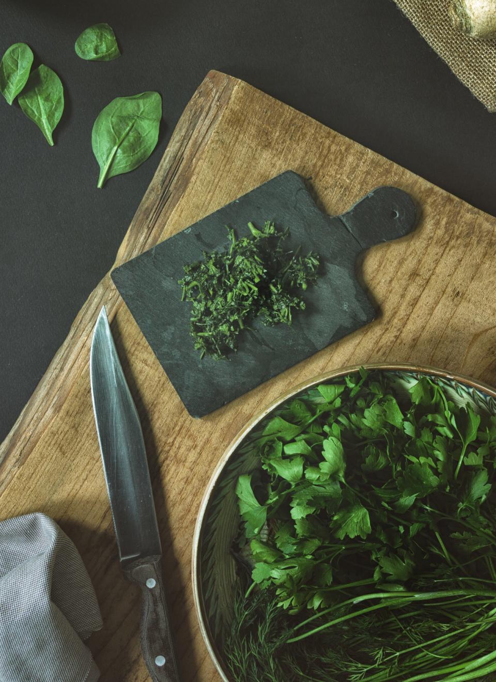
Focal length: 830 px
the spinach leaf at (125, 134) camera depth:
63.7 centimetres.
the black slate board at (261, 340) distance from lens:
58.9 centimetres.
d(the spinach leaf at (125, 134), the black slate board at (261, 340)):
19.6 centimetres.
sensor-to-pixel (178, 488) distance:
58.5 centimetres.
